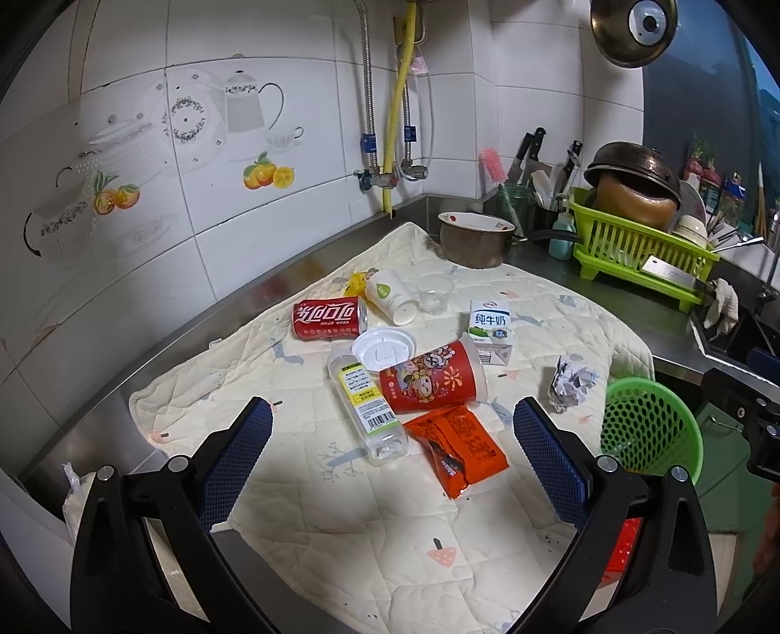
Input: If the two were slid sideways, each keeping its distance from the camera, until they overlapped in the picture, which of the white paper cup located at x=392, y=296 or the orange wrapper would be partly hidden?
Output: the white paper cup
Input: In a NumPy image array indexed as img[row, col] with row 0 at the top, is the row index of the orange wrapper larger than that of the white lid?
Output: yes
